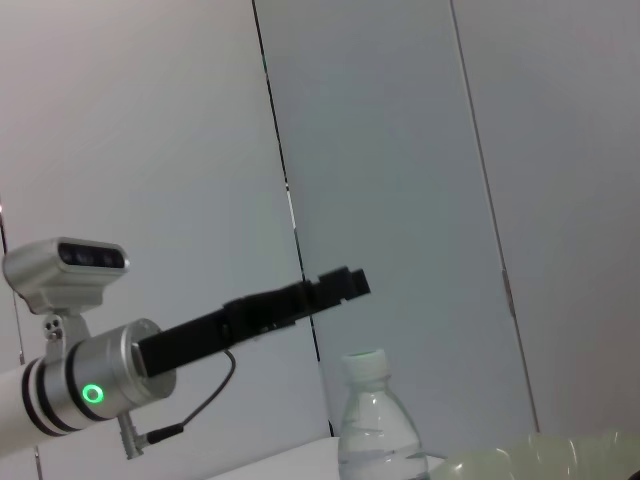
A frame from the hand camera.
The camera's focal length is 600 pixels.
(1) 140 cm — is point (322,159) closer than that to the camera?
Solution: Yes.
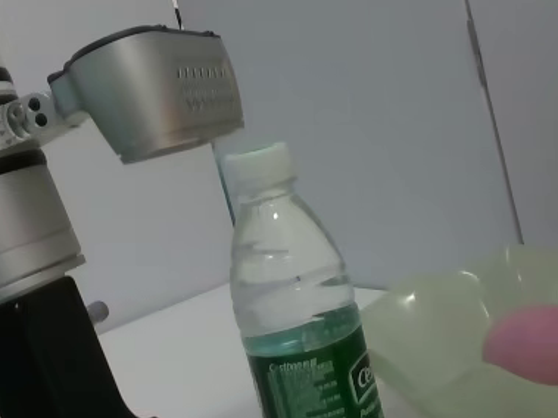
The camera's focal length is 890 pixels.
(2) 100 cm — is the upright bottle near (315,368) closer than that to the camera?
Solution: Yes.
